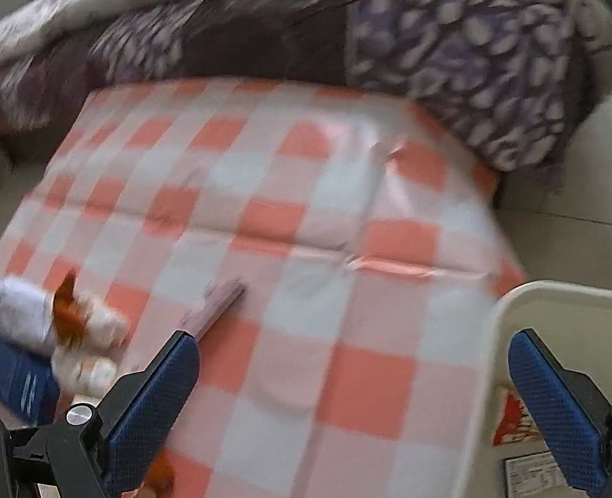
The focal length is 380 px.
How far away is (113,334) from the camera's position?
0.282 metres

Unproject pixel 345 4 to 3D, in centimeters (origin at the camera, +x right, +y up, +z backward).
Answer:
(4.0, 29.8, -39.5)

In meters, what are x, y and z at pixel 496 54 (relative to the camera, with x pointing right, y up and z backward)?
(0.202, 0.212, -0.337)

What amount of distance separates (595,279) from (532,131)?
0.945 feet

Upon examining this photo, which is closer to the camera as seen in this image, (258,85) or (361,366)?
(361,366)

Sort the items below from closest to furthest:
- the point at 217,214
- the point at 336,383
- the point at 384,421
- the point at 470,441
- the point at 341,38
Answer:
the point at 470,441, the point at 384,421, the point at 336,383, the point at 217,214, the point at 341,38

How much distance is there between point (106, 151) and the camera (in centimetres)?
45.6

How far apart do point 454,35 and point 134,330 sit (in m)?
0.439

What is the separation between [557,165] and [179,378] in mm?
464

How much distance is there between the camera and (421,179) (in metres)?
0.334

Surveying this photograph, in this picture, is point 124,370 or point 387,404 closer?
point 387,404

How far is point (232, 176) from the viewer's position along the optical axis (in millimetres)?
366

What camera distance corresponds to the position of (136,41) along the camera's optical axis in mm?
532

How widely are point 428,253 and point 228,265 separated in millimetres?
159

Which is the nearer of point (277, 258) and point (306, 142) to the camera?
point (277, 258)

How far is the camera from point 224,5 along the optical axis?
0.469 metres

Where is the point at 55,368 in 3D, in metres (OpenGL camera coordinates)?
(-0.215, -0.101, -0.261)

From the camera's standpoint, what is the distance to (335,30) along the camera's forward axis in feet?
1.341

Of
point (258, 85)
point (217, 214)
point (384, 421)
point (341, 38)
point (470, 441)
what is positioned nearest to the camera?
point (470, 441)

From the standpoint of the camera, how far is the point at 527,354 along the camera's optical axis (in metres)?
0.091

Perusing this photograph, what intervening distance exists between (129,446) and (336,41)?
45.9 centimetres

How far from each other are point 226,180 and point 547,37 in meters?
0.388

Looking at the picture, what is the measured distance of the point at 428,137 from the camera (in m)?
0.375
